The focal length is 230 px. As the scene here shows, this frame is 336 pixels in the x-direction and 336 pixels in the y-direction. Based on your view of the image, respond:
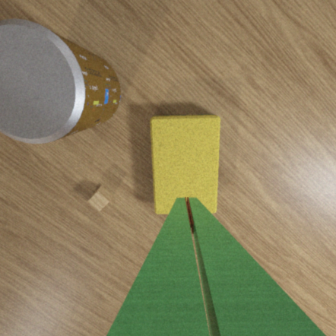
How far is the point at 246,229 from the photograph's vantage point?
29.2cm

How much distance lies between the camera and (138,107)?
25.1 centimetres

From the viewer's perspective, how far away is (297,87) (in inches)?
9.42

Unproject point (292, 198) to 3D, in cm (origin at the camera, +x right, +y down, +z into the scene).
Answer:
(15.5, 3.8, 27.7)

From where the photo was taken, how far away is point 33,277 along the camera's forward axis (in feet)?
1.065

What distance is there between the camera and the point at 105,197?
264 millimetres

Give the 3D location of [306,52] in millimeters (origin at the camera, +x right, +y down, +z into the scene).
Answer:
(142, -118, 229)

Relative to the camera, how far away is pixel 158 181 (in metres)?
0.250

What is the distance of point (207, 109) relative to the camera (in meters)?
0.249

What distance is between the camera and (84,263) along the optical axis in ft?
1.035

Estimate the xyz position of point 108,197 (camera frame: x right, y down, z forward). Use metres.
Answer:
(-0.070, 0.035, 0.269)

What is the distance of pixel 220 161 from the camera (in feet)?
0.873
